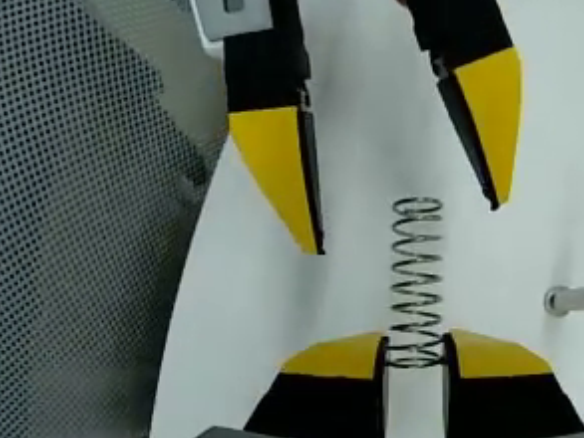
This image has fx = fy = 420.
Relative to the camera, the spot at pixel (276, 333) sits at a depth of 21.7 cm.
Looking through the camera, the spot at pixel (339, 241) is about 22.1 cm away.
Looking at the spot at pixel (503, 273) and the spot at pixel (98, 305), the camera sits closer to the spot at pixel (503, 273).
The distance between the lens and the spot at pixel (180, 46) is 24.3 cm.
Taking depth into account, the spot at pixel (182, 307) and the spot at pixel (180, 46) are 15.4 cm apart.
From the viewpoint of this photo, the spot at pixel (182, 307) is 23.2 cm away.
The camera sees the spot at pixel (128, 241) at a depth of 24.5 cm.
